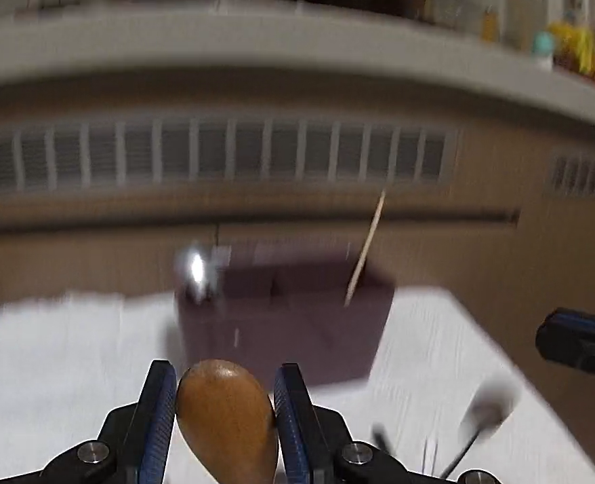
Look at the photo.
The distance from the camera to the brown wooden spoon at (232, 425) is 11.0 cm.
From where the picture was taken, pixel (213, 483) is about 27.0 cm away.
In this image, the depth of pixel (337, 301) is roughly 33.2 cm.
